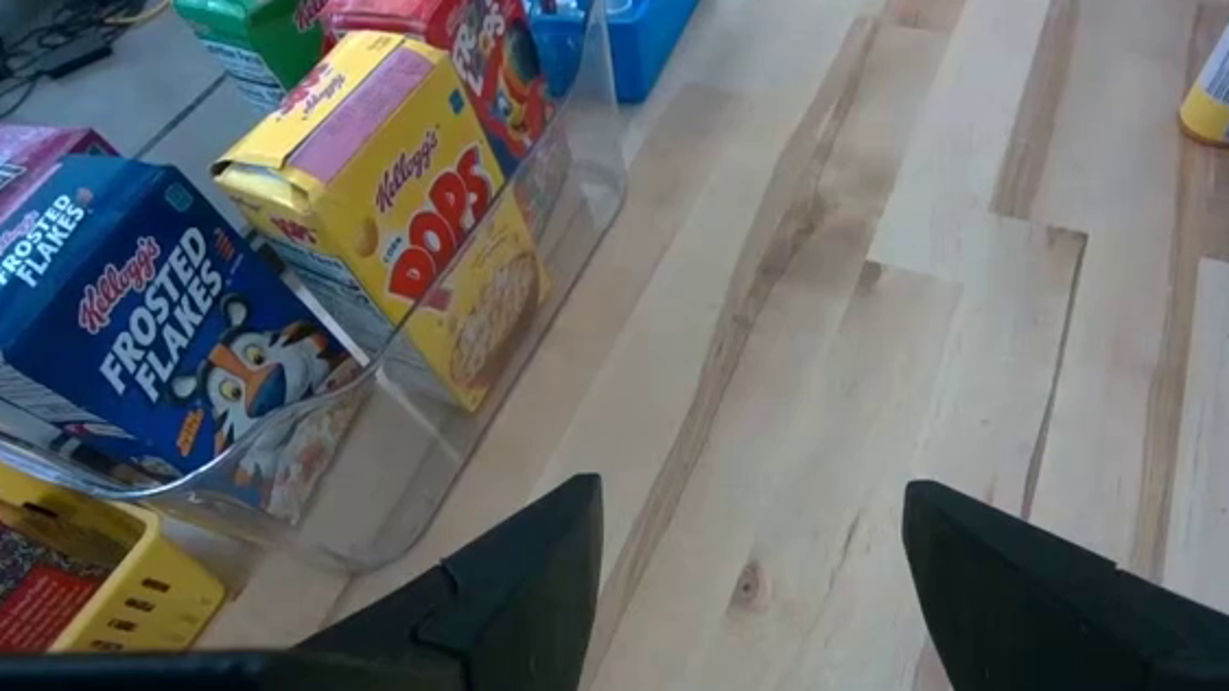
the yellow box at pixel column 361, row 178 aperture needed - 8 cm
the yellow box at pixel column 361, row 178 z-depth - 21 cm
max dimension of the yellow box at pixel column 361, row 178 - 12 cm
